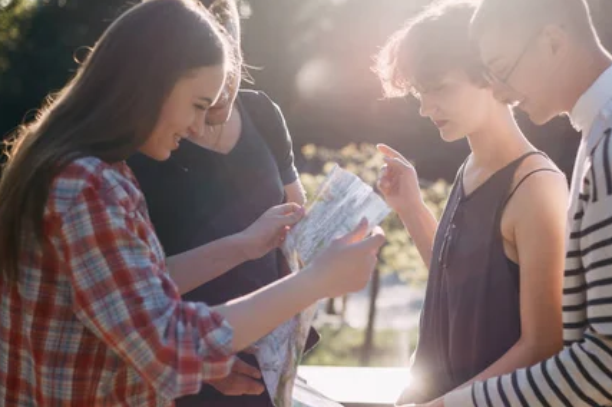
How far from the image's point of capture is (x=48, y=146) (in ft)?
5.22

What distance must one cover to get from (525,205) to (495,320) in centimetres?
28

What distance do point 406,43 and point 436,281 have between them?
2.00 ft

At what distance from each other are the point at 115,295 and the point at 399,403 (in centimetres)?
115

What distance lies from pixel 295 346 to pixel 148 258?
579 millimetres

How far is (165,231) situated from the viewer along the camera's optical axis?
238 centimetres

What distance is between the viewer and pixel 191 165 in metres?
2.40

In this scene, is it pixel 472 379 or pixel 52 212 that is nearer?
pixel 52 212

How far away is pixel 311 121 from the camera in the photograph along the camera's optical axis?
2467cm

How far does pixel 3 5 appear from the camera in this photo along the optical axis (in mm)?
23947

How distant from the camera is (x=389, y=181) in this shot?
2.59 meters

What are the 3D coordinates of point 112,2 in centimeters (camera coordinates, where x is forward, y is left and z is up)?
(2512, 535, 558)

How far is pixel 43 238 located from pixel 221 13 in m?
1.08

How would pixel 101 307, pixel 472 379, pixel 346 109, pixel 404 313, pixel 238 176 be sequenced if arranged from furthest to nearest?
pixel 346 109 → pixel 404 313 → pixel 238 176 → pixel 472 379 → pixel 101 307

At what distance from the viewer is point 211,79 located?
175 centimetres

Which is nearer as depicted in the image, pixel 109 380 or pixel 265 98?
pixel 109 380

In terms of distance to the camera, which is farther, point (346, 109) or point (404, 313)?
point (346, 109)

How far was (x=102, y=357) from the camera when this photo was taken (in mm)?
1601

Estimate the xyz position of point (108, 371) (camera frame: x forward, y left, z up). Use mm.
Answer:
(1608, 356, -304)

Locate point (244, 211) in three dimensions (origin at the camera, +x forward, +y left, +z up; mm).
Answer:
(2437, 168, -22)

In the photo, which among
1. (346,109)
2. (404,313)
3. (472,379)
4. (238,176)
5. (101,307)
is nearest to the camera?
(101,307)

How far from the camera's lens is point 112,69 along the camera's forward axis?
1669 millimetres

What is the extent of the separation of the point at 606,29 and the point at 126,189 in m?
19.1
